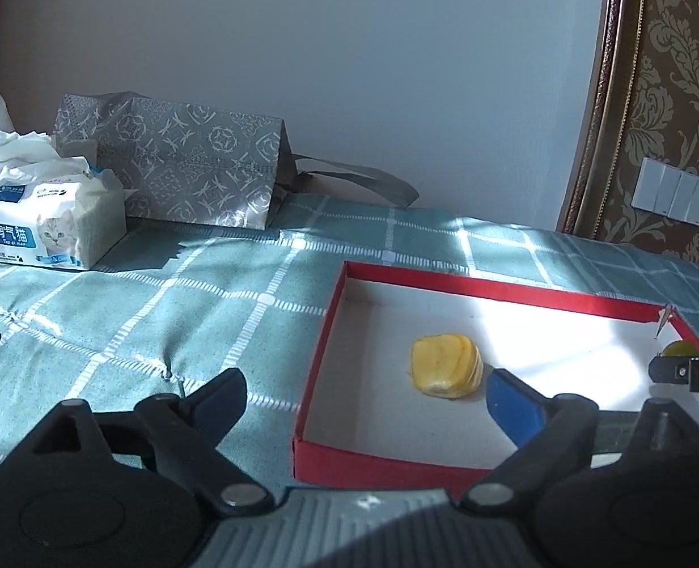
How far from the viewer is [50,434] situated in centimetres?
7.6

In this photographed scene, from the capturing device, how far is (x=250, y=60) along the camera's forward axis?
62.5 centimetres

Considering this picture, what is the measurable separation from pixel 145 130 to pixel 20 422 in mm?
328

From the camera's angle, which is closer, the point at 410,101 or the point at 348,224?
the point at 348,224

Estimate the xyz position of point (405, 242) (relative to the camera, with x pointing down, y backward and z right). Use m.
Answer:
(-0.045, -0.458, 0.060)

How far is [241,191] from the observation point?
0.42 metres

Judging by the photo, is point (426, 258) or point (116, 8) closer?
point (426, 258)

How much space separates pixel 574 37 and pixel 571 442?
71.8 centimetres

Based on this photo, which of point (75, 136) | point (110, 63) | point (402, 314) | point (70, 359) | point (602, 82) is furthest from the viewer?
point (110, 63)

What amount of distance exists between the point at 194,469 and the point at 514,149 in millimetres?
702

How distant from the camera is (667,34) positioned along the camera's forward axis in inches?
17.54

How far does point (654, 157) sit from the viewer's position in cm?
54.6

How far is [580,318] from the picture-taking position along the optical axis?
33.1cm

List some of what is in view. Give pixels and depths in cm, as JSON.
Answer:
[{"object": "grey patterned bag", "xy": [183, 166], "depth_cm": 41.3}, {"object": "tissue pack", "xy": [50, 229], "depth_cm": 29.9}, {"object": "shallow red box", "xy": [455, 285], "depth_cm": 33.7}]

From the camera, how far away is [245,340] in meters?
0.28

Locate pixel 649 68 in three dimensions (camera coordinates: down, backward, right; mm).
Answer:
(-341, -479, 474)

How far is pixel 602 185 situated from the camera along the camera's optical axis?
1.889 ft

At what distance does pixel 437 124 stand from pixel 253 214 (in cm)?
38.3
